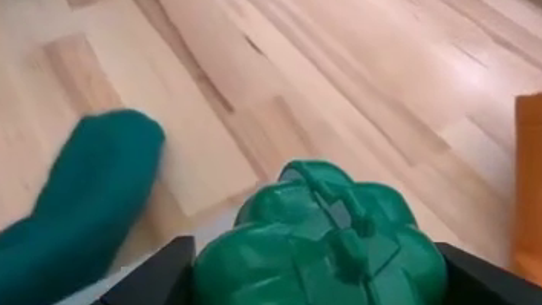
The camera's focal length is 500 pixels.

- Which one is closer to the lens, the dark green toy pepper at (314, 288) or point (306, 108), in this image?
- the dark green toy pepper at (314, 288)
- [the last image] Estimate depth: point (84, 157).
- around 0.25 meters
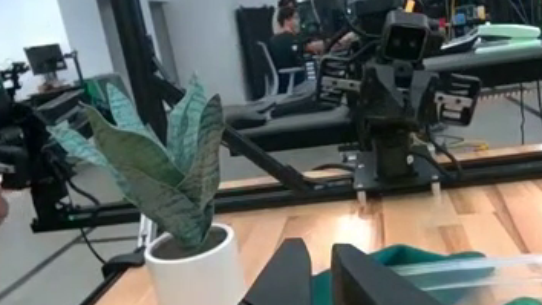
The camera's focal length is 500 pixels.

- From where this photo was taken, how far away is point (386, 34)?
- around 0.58 meters
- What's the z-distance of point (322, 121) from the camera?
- around 1.10 meters
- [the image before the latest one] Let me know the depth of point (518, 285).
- around 0.08 meters
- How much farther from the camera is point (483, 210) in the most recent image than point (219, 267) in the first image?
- 0.55 meters
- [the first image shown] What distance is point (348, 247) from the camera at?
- around 0.08 meters
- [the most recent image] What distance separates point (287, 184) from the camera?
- around 0.80 meters
